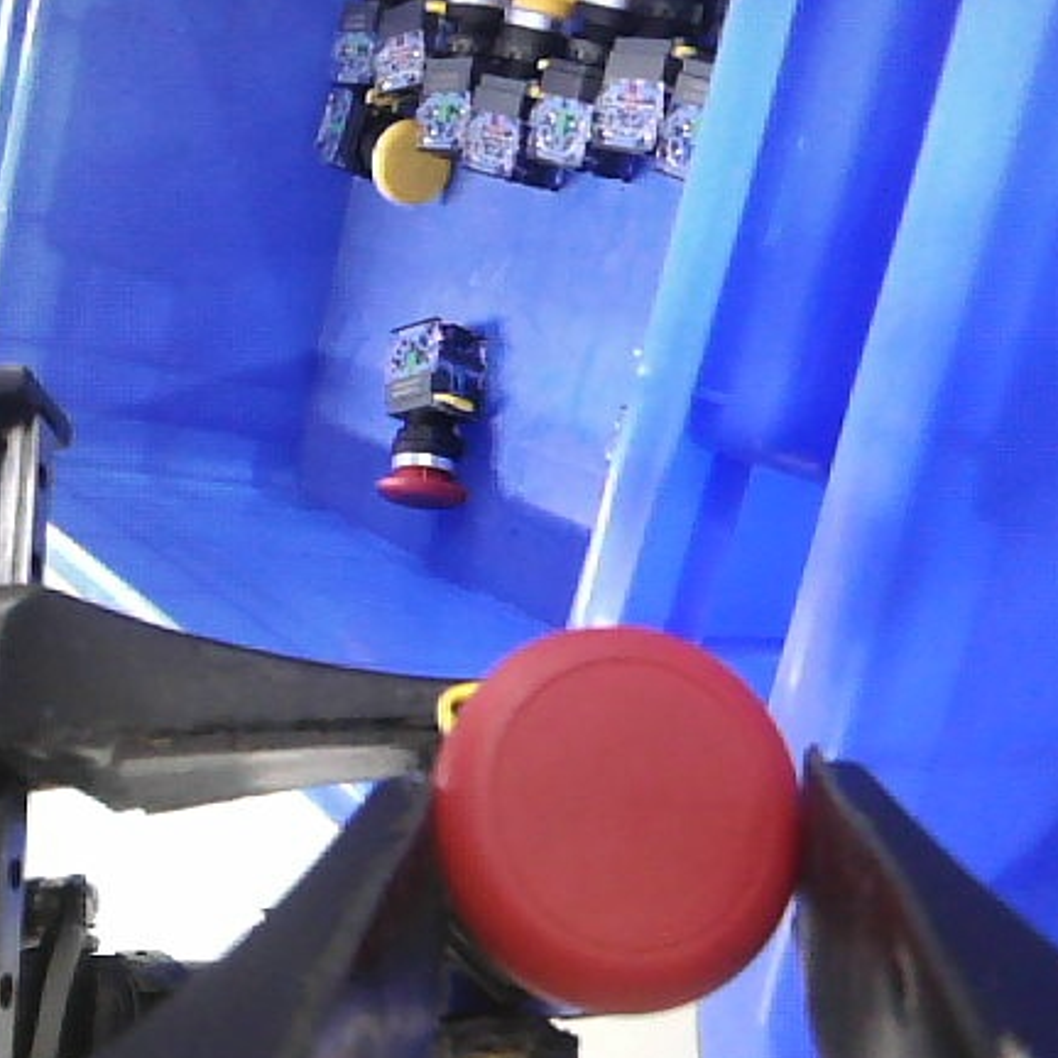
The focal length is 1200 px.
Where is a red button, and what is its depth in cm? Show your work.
Location: (618, 816)
Endpoints: (617, 628), (617, 1010)
Size in the image = 1010 − 628 = 382 px
Real size ≈ 3.3 cm
Depth = focal length × real size ÷ size in the image = 1200 × 3.3 ÷ 382 = 10.4 cm
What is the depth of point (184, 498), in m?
0.574
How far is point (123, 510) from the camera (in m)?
0.519
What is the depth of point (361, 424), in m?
0.593
